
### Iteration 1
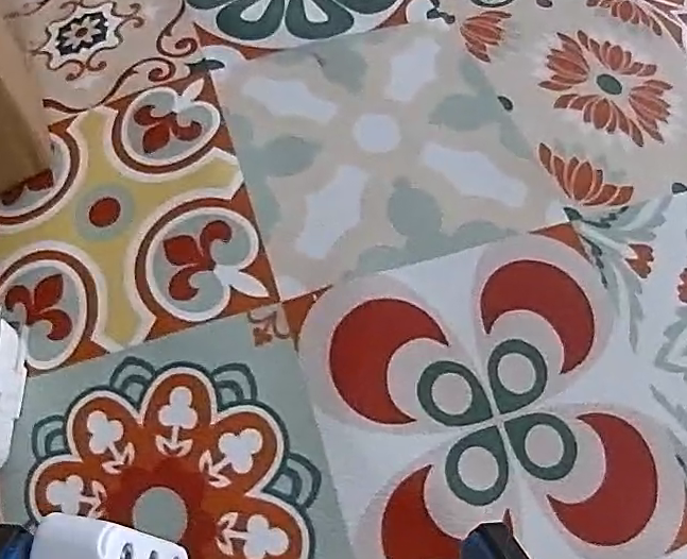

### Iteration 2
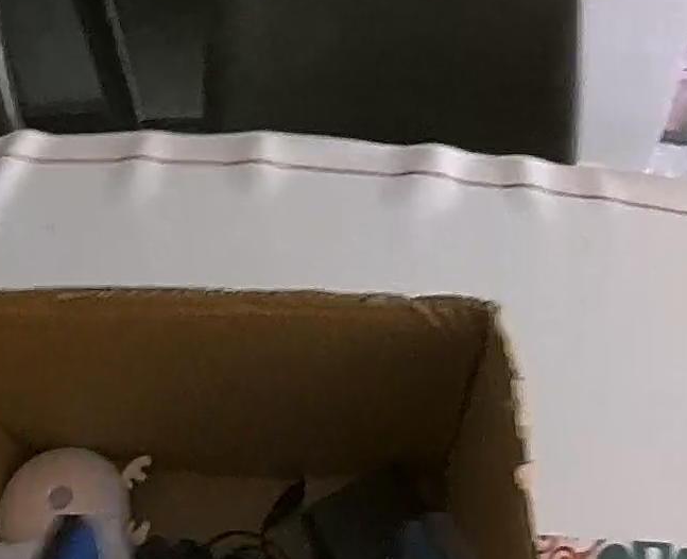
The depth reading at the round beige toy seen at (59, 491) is 0.276 m.
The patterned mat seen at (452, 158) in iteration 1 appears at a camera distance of 0.206 m.
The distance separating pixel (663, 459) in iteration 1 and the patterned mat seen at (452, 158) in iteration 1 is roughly 0.110 m.
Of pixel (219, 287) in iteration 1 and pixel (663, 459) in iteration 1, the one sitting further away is pixel (219, 287) in iteration 1.
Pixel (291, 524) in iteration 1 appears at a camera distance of 0.155 m.
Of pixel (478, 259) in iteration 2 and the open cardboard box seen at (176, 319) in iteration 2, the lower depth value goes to the open cardboard box seen at (176, 319) in iteration 2.
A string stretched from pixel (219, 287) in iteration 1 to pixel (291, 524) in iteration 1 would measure 0.071 m.
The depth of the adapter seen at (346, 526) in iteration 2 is 0.275 m.
